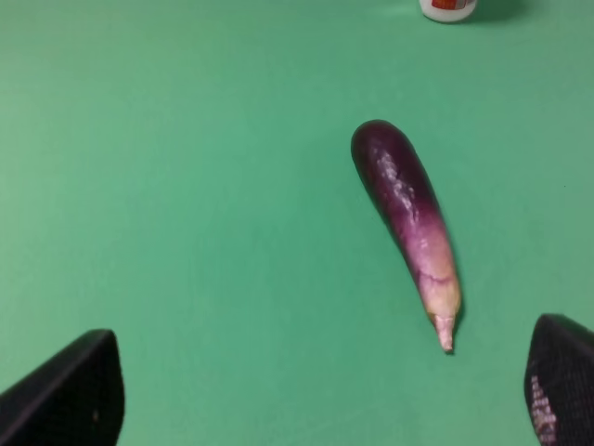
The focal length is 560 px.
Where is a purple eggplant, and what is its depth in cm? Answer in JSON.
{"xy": [393, 174], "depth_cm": 32.5}
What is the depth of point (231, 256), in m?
0.348
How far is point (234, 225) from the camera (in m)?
0.362
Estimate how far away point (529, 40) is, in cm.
46.2
